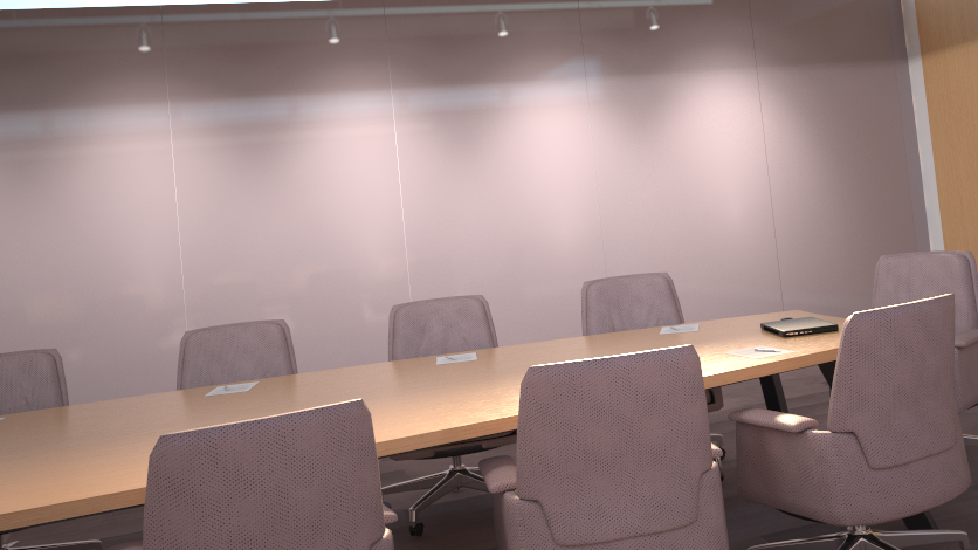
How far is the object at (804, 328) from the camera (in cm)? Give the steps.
Edge pixels: (762, 329), (834, 323)
True size ~ 29.1 cm
Apparent size = sqrt((834 - 762)**2 + (329 - 323)**2) = 72 px
Focal length ~ 1040 px
Distance = focal length * true size / apparent size = 1040 * 29.1 / 72 = 420.3 cm
